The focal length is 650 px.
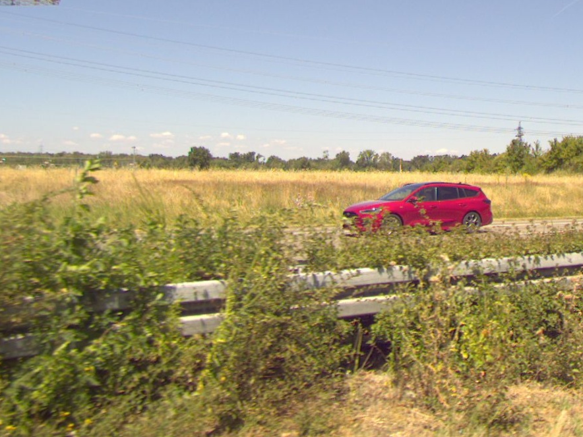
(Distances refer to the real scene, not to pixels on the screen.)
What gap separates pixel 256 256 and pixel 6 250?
1482 millimetres

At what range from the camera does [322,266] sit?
3.89m

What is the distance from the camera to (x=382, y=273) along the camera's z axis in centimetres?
443

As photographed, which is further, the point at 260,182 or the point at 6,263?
the point at 260,182

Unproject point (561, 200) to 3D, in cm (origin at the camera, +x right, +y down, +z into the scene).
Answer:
(1359, -79, 3111)

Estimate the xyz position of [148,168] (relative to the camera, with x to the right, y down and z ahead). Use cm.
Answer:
(-643, -227, 3134)

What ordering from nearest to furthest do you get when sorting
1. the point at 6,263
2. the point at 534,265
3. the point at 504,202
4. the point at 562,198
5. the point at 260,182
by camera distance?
the point at 6,263 < the point at 534,265 < the point at 504,202 < the point at 260,182 < the point at 562,198

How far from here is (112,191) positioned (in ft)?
81.1

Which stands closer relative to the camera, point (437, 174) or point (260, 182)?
point (260, 182)

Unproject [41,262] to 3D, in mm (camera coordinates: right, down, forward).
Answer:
(-1316, 214, 3822)

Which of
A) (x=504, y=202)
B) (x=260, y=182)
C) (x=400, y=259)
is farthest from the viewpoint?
(x=260, y=182)

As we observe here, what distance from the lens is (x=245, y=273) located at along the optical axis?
3973 millimetres

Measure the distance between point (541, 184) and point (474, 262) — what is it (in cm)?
3221

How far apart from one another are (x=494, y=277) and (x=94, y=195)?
67.9 ft

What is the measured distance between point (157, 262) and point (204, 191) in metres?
22.9

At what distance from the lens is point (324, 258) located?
444 centimetres

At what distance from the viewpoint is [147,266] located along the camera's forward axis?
3.79 m

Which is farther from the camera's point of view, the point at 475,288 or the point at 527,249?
the point at 527,249

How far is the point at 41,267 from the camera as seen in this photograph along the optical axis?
3811 millimetres

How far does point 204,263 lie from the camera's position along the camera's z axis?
13.3 ft

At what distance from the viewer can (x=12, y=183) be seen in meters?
25.6

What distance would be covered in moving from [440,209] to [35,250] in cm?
1562

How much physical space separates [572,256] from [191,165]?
34512 millimetres
